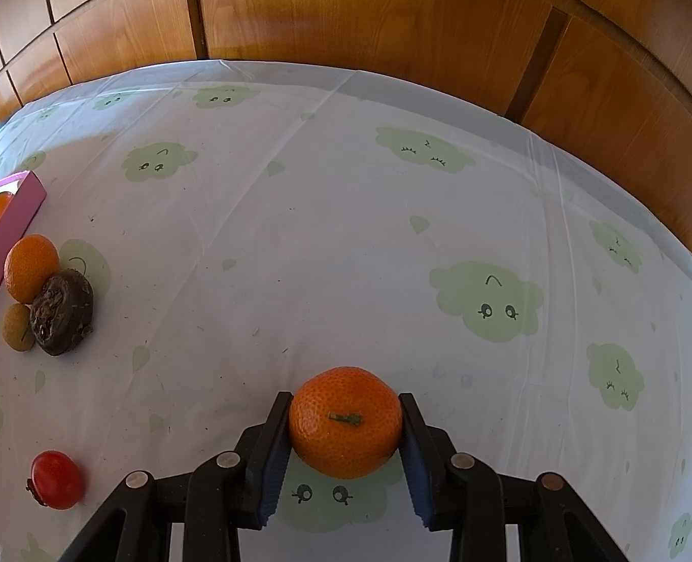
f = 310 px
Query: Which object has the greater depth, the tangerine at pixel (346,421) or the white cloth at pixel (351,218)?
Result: The white cloth, I'd say.
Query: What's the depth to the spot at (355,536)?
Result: Somewhere near 9.0cm.
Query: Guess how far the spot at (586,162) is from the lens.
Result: It's 25.3cm away.
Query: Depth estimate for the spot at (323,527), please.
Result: The depth is 9.1cm.
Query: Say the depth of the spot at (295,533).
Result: About 8.9cm.
